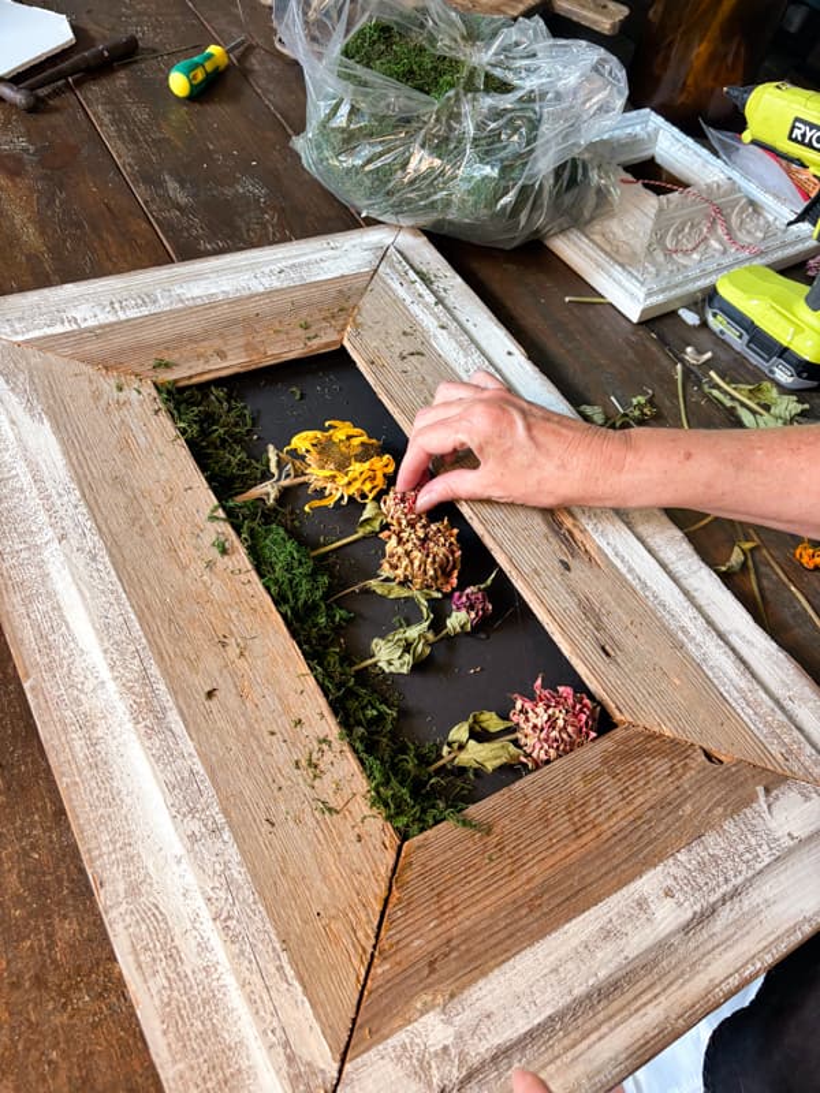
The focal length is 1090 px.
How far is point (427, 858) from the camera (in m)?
0.67
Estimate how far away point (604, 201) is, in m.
1.10
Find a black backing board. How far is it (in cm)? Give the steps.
Location: (450, 657)
Edge pixels: (274, 366), (520, 776)
Size in pixels = √((520 − 274)² + (776 − 366)²) = 478 px
True size ≈ 34.8 cm
Depth = focal length × true size / size in pixels = 1090 × 34.8 / 478 = 79.4 cm
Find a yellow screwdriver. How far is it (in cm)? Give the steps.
Location: (201, 70)
Edge pixels: (172, 90), (243, 38)
Size in pixels = √((243 − 172)² + (90 − 38)²) = 88 px
True size ≈ 9.2 cm
Depth = focal length × true size / size in pixels = 1090 × 9.2 / 88 = 114.0 cm
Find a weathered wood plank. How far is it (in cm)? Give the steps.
Location: (540, 866)
Edge pixels: (351, 1047), (745, 764)
Size in pixels = √((745 − 351)² + (1047 − 764)²) = 485 px
True size ≈ 29.9 cm
Depth = focal length × true size / size in pixels = 1090 × 29.9 / 485 = 67.2 cm
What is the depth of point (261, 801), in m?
0.67
